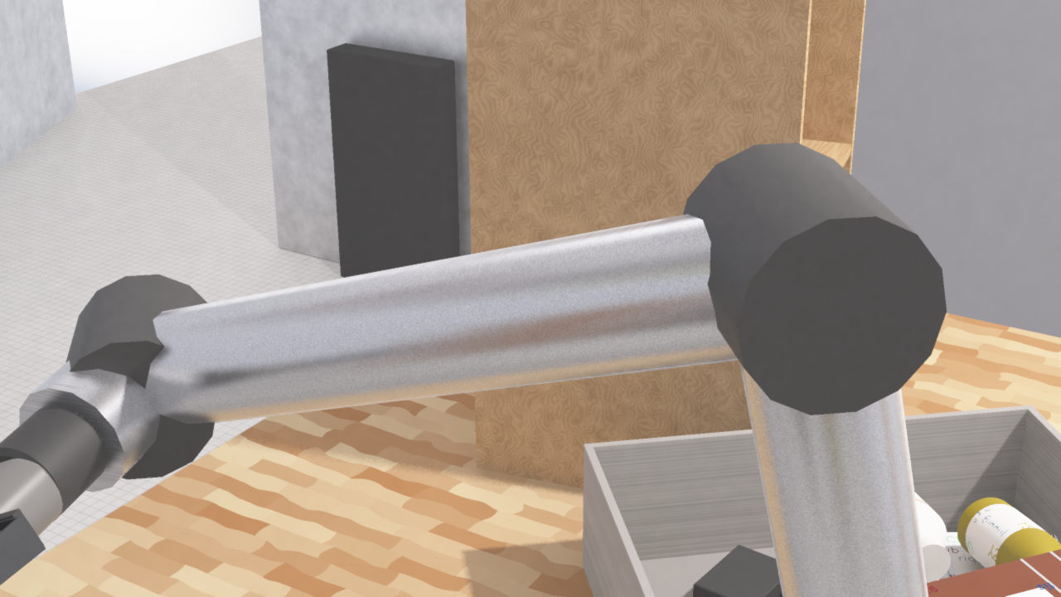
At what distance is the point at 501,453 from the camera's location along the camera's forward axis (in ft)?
4.666

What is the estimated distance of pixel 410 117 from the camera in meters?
3.857

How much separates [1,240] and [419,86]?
1517 mm

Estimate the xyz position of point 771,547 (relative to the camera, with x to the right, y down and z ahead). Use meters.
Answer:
(0.212, 0.220, 1.306)

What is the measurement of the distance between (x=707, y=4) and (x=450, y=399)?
1.857ft

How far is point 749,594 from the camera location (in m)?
1.162

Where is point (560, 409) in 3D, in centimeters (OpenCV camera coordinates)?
(2.8, 10.3, 137.9)

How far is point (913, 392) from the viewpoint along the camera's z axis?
5.185 ft

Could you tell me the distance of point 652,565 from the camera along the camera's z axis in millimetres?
1282

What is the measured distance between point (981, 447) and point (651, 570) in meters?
0.310

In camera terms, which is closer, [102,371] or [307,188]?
[102,371]

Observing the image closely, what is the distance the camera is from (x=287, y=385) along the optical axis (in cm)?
75.1

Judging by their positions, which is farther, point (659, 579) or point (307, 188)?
point (307, 188)

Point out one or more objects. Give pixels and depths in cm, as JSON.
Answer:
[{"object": "bottle", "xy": [1000, 533], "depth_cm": 111.2}]

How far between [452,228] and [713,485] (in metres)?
2.747

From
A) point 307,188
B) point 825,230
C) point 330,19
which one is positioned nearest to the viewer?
point 825,230

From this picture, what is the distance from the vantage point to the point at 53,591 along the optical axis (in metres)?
1.256

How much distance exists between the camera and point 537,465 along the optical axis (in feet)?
4.635
